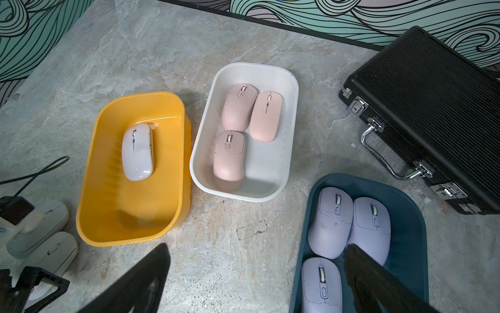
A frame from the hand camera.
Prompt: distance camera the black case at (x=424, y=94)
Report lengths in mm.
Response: 323 millimetres

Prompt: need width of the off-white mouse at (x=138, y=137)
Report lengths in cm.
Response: 6.0 centimetres

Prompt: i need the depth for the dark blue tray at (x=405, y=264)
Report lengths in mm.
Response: 261 millimetres

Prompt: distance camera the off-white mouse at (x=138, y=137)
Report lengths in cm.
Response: 36.4 centimetres

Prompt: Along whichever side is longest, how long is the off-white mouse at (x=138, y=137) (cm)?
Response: 11.1 centimetres

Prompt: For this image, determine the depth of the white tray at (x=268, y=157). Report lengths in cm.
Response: 36.0 centimetres

